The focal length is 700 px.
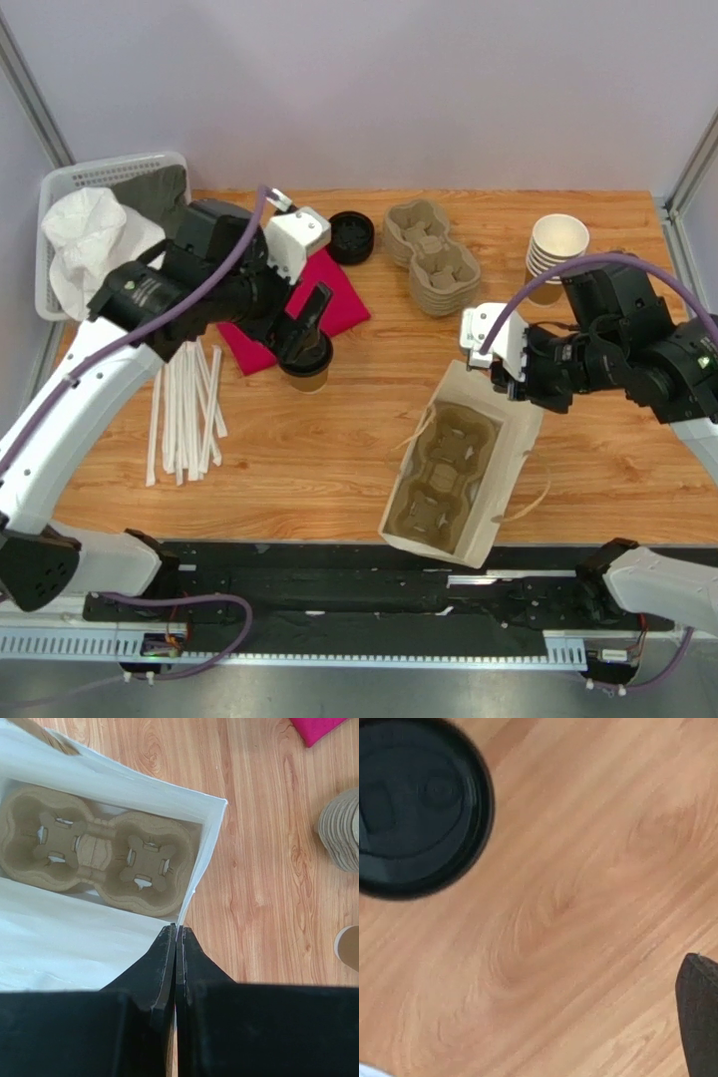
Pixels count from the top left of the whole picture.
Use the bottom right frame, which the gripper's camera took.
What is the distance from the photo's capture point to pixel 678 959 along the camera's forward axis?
0.420m

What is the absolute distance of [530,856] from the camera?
0.411m

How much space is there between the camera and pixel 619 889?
41.5cm

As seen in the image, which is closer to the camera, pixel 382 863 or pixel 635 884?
pixel 382 863

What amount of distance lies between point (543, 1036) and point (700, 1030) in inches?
11.47

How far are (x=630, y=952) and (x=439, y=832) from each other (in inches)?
6.37

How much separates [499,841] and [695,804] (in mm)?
116

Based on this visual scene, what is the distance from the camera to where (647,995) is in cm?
42.1

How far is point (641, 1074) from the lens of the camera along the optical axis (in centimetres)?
42.5

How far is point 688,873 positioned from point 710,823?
0.031 m

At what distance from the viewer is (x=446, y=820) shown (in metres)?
0.304

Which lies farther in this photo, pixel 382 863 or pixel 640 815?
pixel 640 815

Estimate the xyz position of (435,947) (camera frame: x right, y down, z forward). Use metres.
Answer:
(-0.062, 0.030, 0.413)

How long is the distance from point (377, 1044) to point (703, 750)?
26.0 cm

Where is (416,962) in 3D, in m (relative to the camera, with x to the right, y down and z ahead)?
(-0.074, 0.039, 0.413)

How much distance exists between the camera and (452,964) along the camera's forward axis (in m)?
0.414

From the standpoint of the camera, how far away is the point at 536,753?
40.5 cm

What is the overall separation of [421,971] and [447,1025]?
0.036m

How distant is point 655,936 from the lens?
41.8 centimetres

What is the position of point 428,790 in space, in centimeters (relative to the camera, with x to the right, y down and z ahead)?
(-4.9, -4.7, 30.3)
